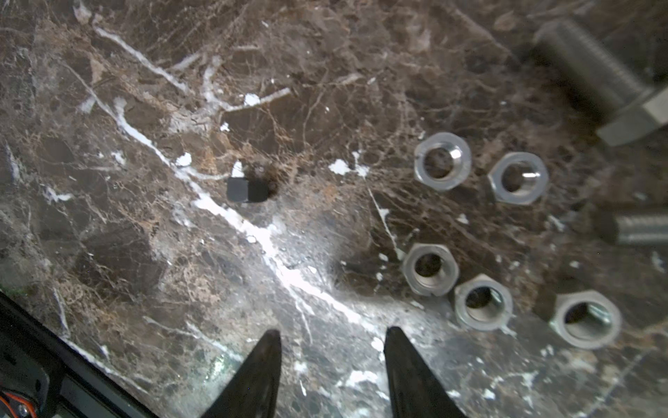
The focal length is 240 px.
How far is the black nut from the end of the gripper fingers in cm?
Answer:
Roughly 7.8 cm.
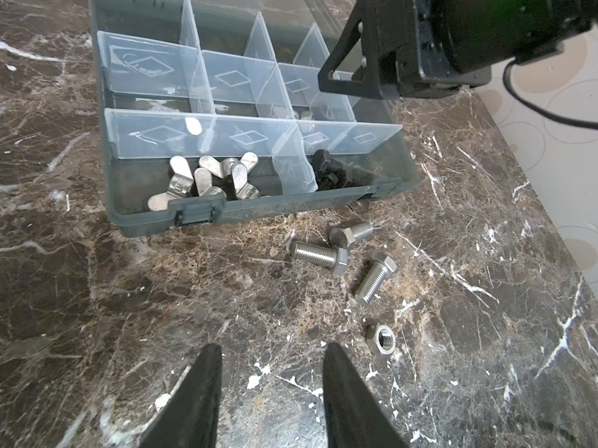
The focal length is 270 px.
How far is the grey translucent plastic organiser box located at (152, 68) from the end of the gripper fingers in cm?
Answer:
Roughly 23.0 cm.
